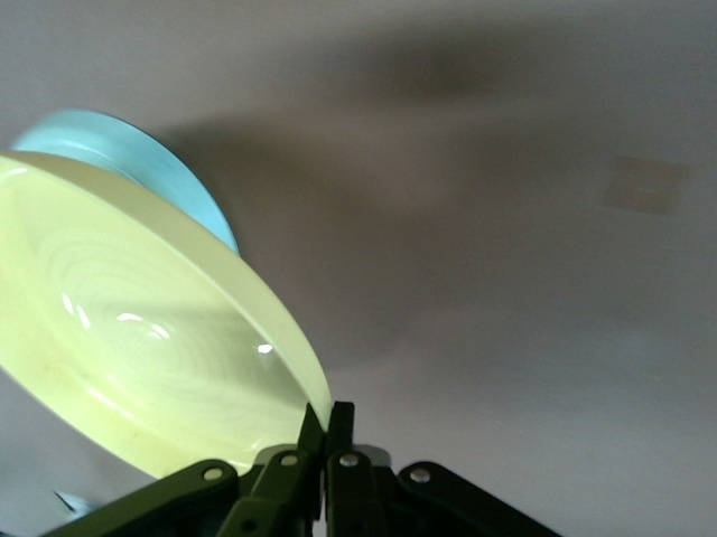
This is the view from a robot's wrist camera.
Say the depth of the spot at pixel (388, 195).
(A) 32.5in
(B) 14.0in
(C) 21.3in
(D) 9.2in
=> (D)
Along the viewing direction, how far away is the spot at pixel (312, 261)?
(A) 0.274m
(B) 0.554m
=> (A)
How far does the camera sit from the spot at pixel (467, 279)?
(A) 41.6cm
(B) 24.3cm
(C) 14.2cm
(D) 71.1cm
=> (B)
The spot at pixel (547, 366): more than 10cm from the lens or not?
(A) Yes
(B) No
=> (A)
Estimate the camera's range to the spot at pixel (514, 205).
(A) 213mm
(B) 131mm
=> (A)
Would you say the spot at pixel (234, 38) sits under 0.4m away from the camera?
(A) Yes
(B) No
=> (A)
